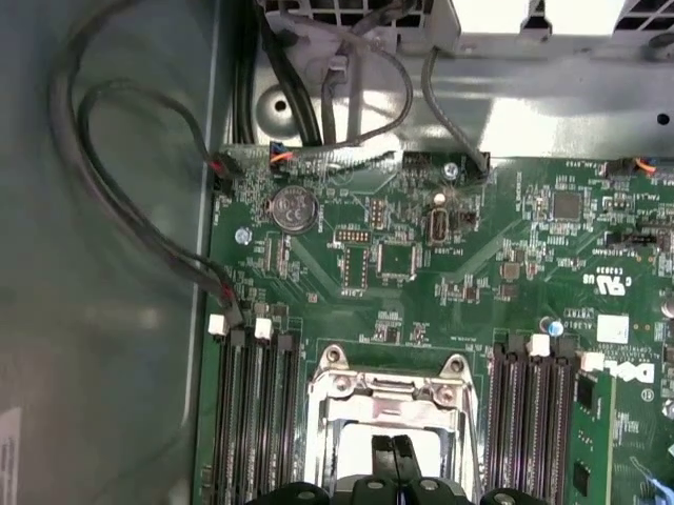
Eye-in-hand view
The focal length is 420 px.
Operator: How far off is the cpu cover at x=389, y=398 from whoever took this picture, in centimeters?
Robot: 18.3 cm
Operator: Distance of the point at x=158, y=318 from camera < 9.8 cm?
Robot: no
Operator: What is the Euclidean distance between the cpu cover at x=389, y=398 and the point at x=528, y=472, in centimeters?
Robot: 6.8 cm
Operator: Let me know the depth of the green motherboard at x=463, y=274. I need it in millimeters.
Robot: 188 mm
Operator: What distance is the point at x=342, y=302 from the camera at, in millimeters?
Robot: 193 mm
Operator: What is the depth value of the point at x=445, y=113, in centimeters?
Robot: 20.4 cm
